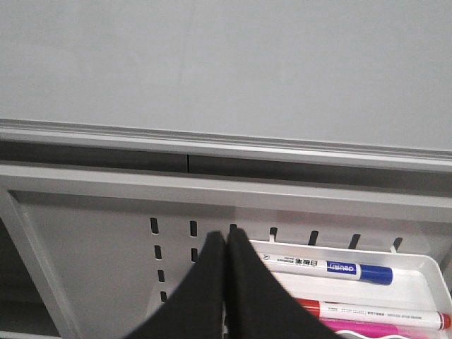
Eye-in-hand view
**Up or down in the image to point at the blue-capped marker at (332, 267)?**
down

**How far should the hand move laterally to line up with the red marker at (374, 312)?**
12.7cm right

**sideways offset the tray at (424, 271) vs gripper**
19.2cm right

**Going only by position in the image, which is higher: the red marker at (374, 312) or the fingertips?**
the fingertips

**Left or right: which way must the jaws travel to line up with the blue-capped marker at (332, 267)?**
right

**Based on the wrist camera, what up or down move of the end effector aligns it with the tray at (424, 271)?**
14.8cm down

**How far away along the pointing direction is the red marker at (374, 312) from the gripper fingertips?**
13.7cm

